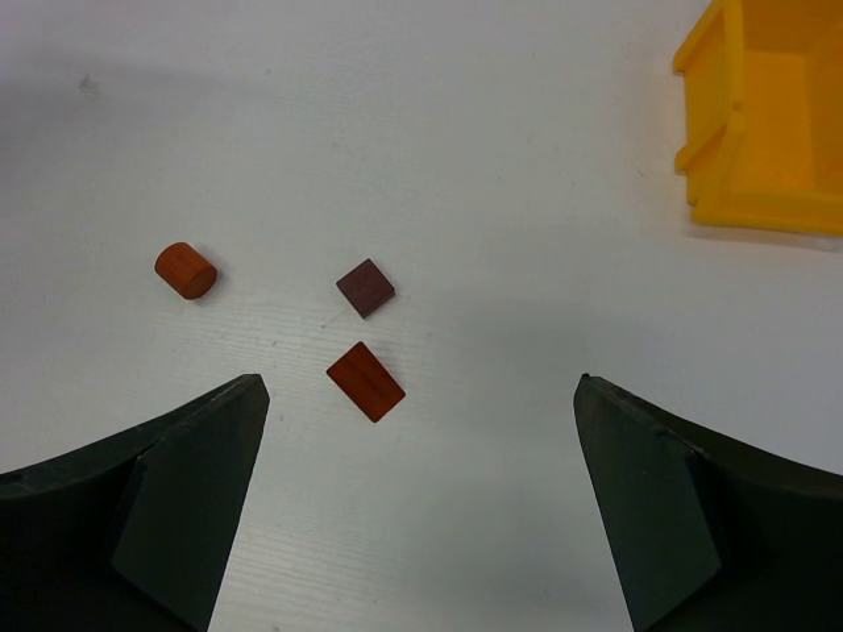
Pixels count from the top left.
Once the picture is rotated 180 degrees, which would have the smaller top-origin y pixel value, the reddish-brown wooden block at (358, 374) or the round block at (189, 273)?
the reddish-brown wooden block
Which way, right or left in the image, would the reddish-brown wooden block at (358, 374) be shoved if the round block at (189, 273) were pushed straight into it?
right
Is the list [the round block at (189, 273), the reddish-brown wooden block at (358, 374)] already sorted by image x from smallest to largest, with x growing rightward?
yes
